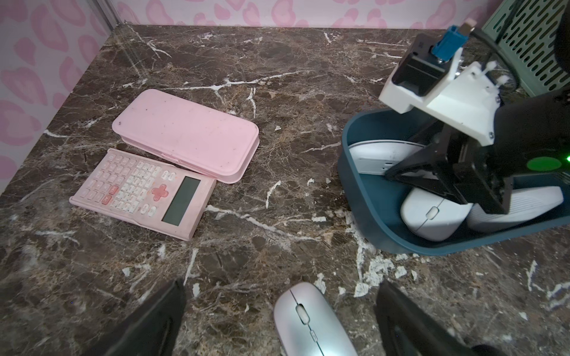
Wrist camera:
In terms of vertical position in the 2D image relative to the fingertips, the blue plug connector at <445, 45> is further up.
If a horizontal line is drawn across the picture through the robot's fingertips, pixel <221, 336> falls below it.
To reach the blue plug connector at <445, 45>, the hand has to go right.
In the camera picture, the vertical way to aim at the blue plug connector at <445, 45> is up.
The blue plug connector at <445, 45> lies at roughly 14.5 cm from the camera.
